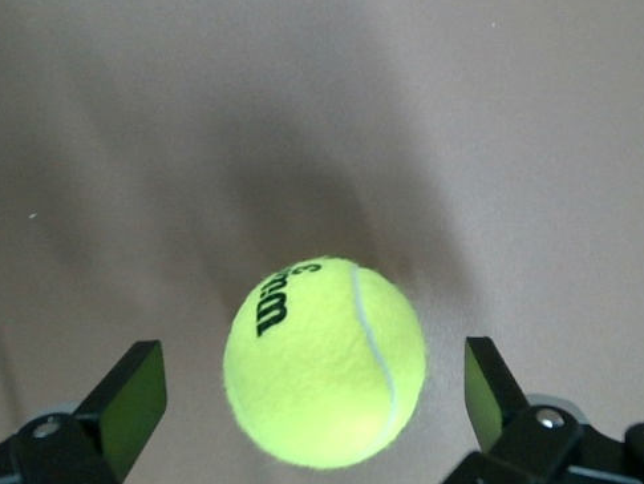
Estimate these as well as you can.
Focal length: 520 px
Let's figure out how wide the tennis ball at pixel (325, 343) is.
That'd be about 61 mm.
